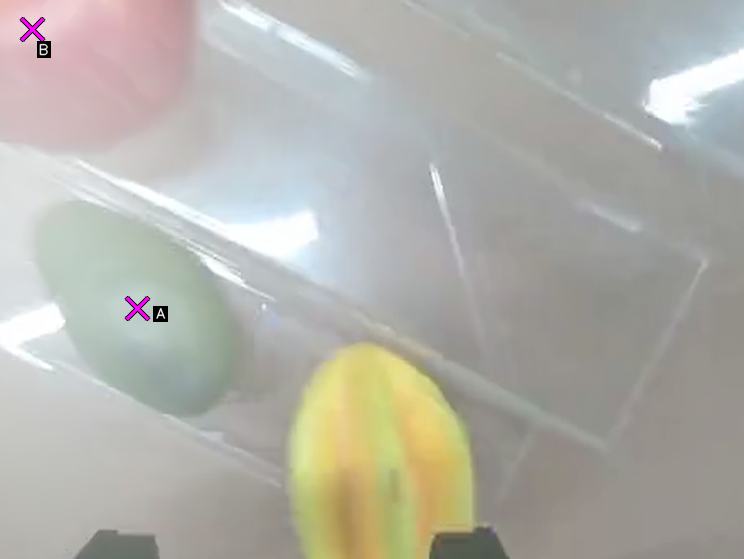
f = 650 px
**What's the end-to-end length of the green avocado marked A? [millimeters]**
94

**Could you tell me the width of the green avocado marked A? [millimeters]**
55

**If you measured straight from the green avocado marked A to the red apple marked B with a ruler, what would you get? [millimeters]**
102

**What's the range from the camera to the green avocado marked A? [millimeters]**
229

